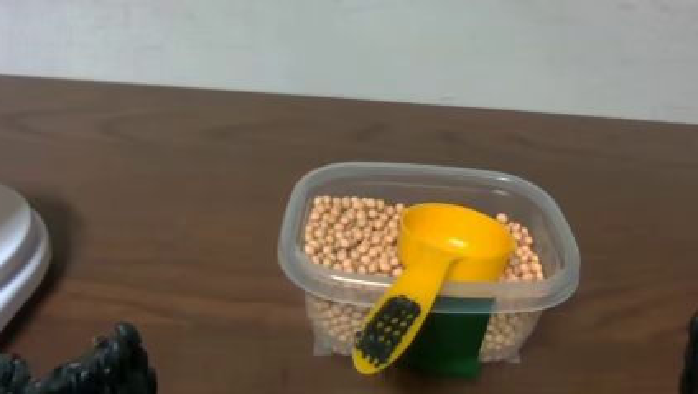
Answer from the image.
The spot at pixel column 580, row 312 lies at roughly 13.3 inches from the camera.
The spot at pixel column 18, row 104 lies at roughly 22.7 inches from the camera.
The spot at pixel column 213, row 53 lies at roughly 23.2 inches from the camera.
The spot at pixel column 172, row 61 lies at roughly 23.5 inches from the camera.
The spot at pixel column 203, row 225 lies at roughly 16.1 inches from the camera.
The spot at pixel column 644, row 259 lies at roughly 15.1 inches from the camera.
